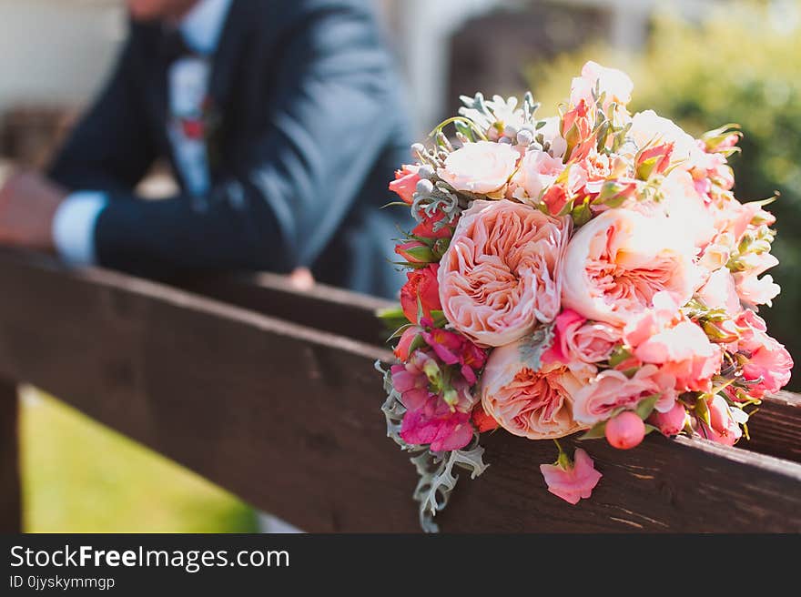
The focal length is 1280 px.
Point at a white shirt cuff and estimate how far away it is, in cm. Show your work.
Position in the image: (77, 227)
Opposite edges: (70, 264), (86, 191)
Size in pixels = √((86 - 70)² + (264 - 191)²) = 75 px
Physical size ≈ 11.0 cm
Depth = focal length × physical size / size in pixels = 1280 × 11.0 / 75 = 187.7 cm
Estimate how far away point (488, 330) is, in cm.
112.8
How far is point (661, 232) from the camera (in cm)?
112.1
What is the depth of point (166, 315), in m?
1.614
